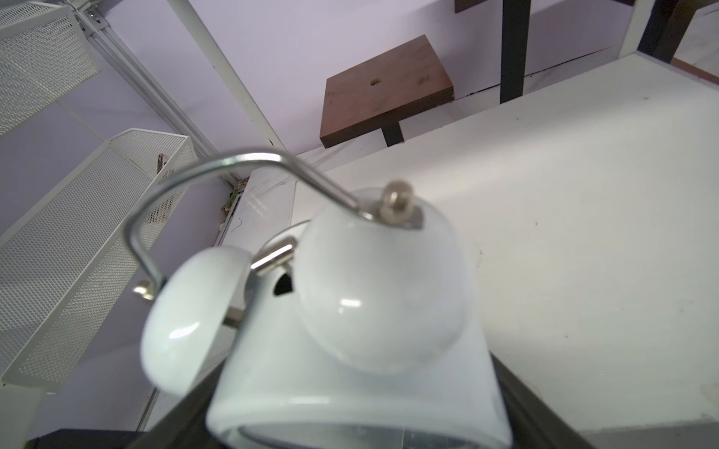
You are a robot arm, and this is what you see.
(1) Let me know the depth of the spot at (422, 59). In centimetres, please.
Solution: 30.7
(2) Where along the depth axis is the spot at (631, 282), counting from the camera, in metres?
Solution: 0.110
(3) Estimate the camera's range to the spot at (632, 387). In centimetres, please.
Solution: 9.3
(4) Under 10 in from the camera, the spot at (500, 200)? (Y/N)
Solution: Y
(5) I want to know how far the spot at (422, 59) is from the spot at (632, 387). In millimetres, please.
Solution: 322
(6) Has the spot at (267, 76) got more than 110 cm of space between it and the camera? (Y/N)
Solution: N
